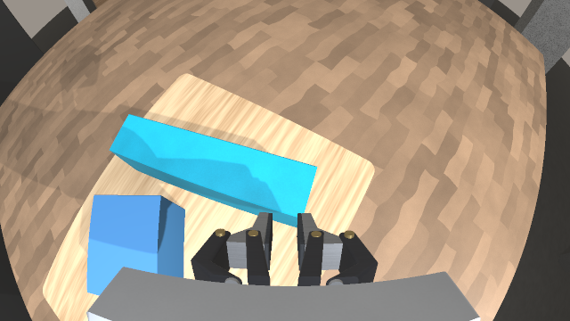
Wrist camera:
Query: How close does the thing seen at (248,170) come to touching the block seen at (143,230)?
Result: 0.6 inches
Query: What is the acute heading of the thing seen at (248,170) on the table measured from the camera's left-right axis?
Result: 17 degrees
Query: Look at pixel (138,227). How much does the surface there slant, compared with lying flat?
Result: 0 degrees
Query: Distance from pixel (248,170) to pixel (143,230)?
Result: 3.4 inches
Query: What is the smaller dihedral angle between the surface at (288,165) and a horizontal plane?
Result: 0 degrees
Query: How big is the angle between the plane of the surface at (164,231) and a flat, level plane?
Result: 90 degrees
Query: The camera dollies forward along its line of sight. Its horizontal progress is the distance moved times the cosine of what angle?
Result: 67 degrees
